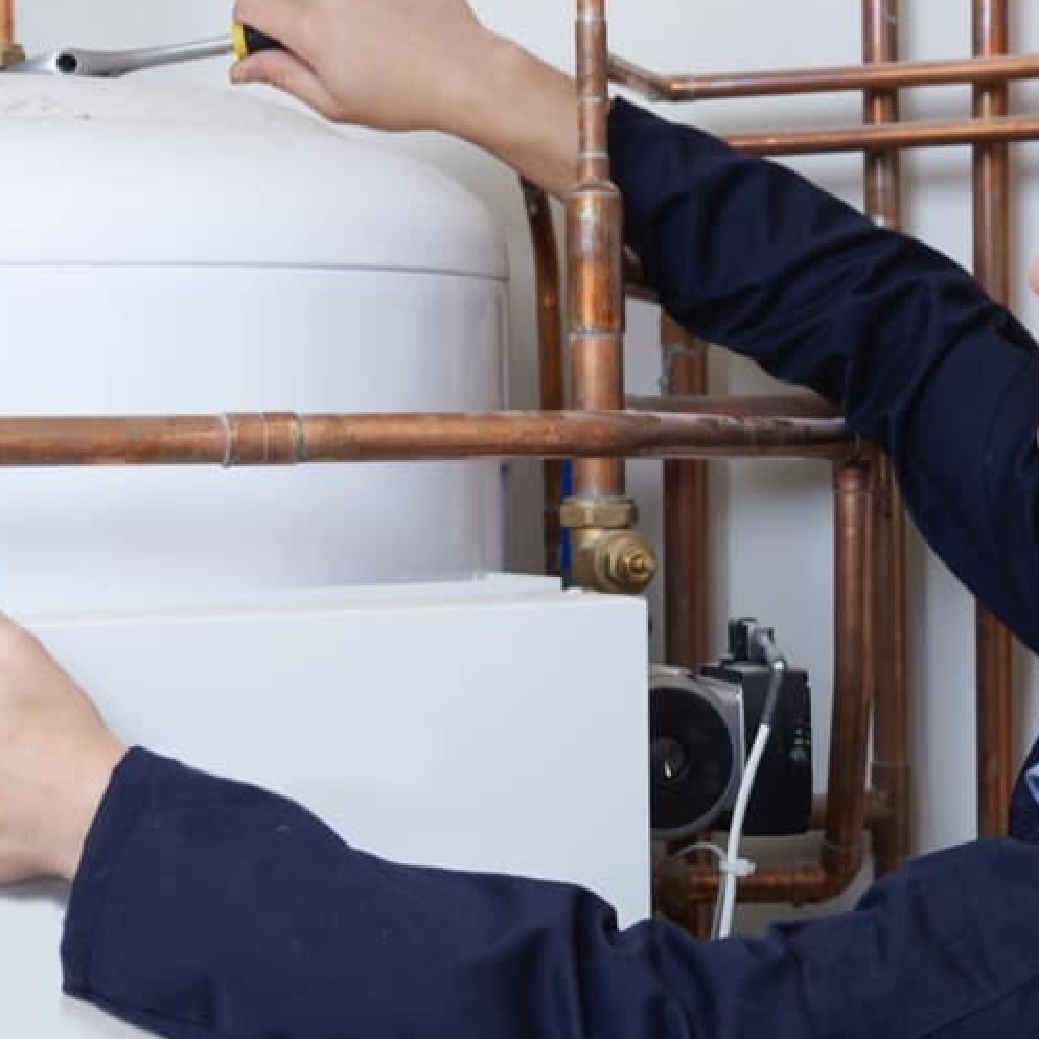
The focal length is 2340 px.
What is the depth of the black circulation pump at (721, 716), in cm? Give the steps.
Endpoints: (747, 617), (747, 838)
Real size ~ 11.4 cm
Apparent size = 838 - 617 = 221 px
Depth = focal length * real size / apparent size = 2340 * 11.4 / 221 = 120.7 cm
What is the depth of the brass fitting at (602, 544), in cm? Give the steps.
Endpoints: (608, 493), (608, 593)
Real size ~ 4.7 cm
Apparent size = 593 - 493 = 100 px
Depth = focal length * real size / apparent size = 2340 * 4.7 / 100 = 110.0 cm
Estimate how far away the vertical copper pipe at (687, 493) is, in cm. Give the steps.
Endpoints: (687, 333), (690, 668)
Real size ~ 21.3 cm
Apparent size = sqrt((690 - 687)**2 + (668 - 333)**2) = 335 px
Depth = focal length * real size / apparent size = 2340 * 21.3 / 335 = 148.8 cm
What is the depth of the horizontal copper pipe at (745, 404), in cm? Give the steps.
Endpoints: (626, 405), (832, 405)
Real size ~ 12.2 cm
Apparent size = 832 - 626 = 206 px
Depth = focal length * real size / apparent size = 2340 * 12.2 / 206 = 138.6 cm
